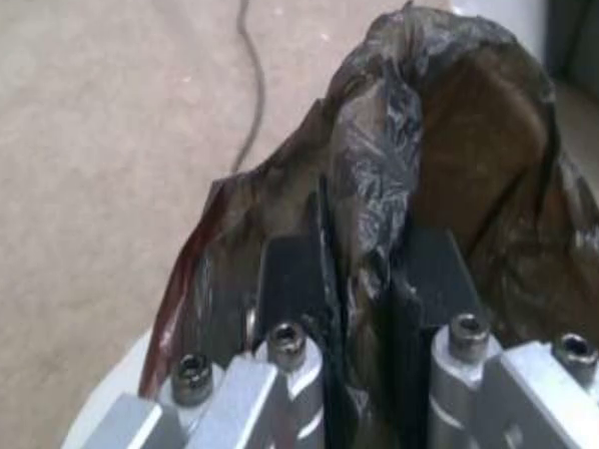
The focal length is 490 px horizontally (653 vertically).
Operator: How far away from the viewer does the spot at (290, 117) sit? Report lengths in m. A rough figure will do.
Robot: Maybe 0.87 meters.
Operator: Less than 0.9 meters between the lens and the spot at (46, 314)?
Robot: yes
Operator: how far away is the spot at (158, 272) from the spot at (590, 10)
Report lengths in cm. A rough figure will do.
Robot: ~81 centimeters
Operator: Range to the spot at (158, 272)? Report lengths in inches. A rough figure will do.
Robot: I'd say 27 inches.
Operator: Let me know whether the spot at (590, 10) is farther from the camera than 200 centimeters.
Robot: no
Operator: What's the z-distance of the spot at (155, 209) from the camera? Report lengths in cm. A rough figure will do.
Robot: 74 centimeters, roughly.
